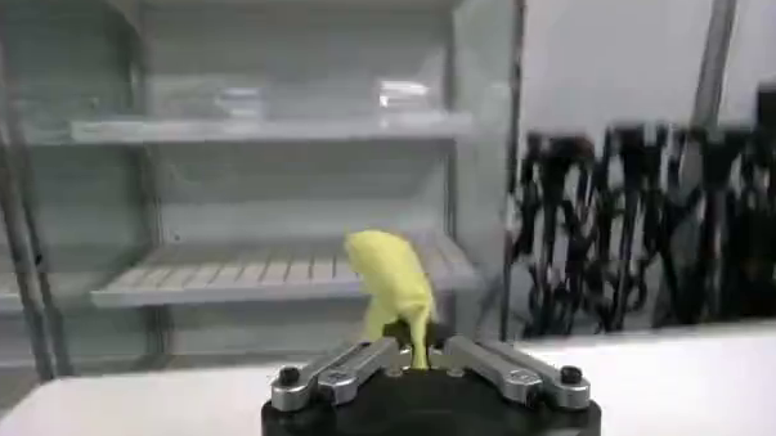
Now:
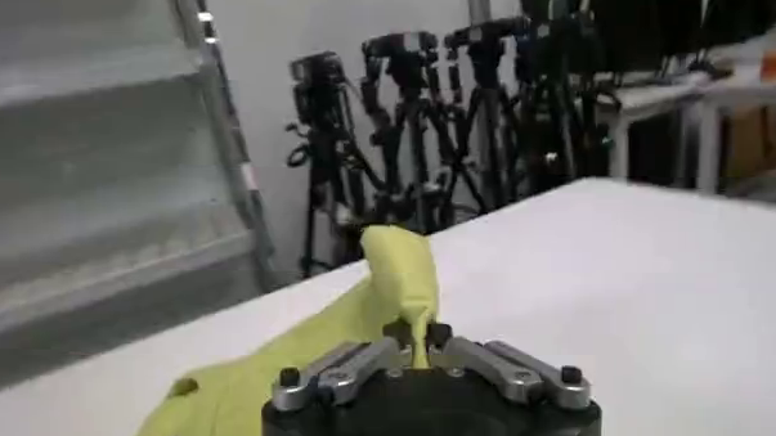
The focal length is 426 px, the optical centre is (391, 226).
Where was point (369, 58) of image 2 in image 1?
[610, 142]
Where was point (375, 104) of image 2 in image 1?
[605, 183]
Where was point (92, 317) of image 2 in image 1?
[319, 301]
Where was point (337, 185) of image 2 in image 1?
[550, 249]
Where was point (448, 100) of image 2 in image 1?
[662, 188]
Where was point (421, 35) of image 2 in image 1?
[659, 127]
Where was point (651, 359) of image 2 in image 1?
out of view
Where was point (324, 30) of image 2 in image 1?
[552, 102]
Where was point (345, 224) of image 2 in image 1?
[551, 285]
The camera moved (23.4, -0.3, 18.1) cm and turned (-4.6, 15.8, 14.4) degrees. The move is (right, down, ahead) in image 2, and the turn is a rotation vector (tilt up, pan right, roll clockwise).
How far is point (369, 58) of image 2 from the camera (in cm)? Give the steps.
Match in image 1: (610, 142)
Lens distortion: small
Corrected for the turn = (610, 142) rotated by (4.6, -15.8, -14.4) degrees = (452, 80)
Shift in x = 452 - 369 = 83 px
Pixels from centre = 452 - 391 = 61 px
Depth = (focal length · move right - pixels from centre · move ahead) / shift = (426 · 23.4 - 61 · 18.1) / 83 = (9968.4 - 1104.1) / 83 = 8864.3 / 83 = 106.8 cm
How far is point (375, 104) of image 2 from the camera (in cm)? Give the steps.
Match in image 1: (605, 183)
Lens distortion: small
Corrected for the turn = (605, 183) rotated by (4.6, -15.8, -14.4) degrees = (456, 119)
Shift in x = 456 - 375 = 81 px
Pixels from centre = 456 - 391 = 65 px
Depth = (focal length · move right - pixels from centre · move ahead) / shift = (426 · 23.4 - 65 · 18.1) / 81 = (9968.4 - 1176.5) / 81 = 8791.9 / 81 = 108.5 cm
